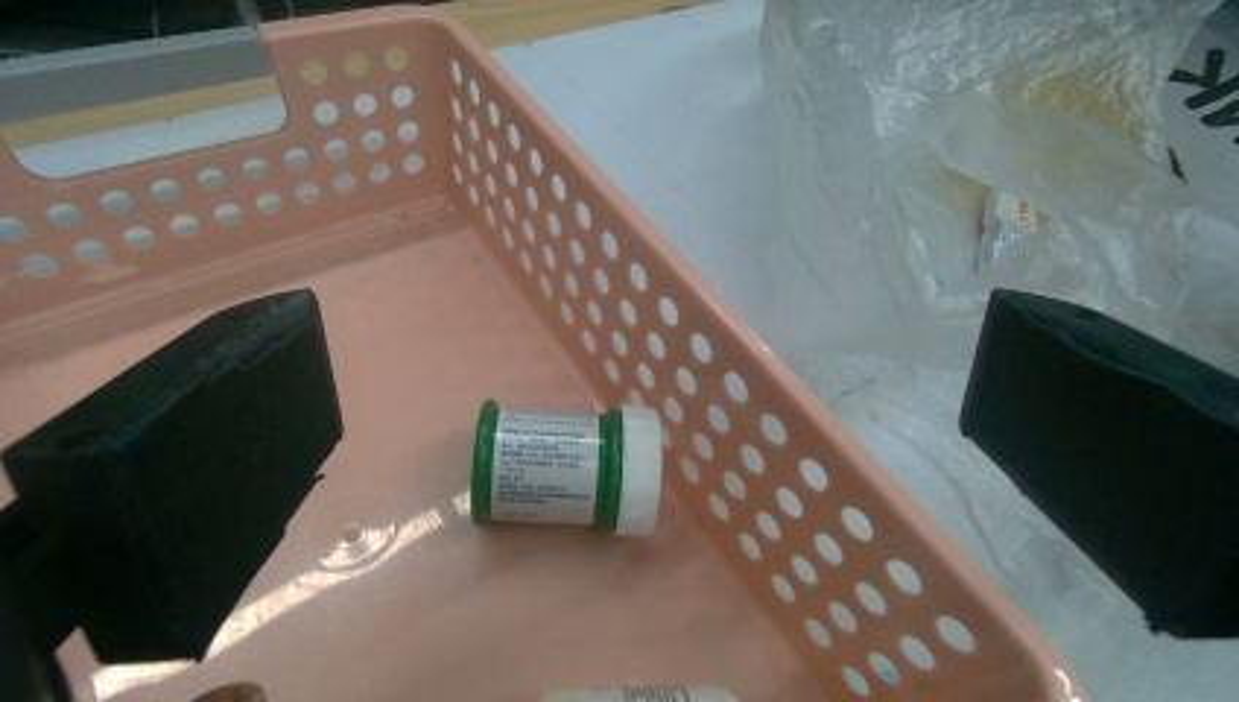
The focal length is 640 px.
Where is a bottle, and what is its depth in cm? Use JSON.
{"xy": [565, 463], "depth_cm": 18.2}
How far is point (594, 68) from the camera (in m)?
0.372
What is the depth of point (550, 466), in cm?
18.2
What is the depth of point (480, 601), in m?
0.191
